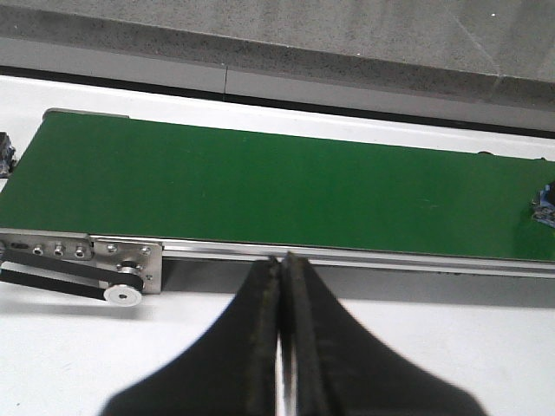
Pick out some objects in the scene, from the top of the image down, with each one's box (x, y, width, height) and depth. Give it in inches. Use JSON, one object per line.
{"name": "green conveyor belt", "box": [0, 113, 555, 148], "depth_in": 14.3}
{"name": "black metal part", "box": [0, 248, 144, 52], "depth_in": 12.4}
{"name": "black metal part", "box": [280, 253, 206, 163], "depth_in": 2.6}
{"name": "black metal part", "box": [102, 260, 177, 156], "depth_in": 2.5}

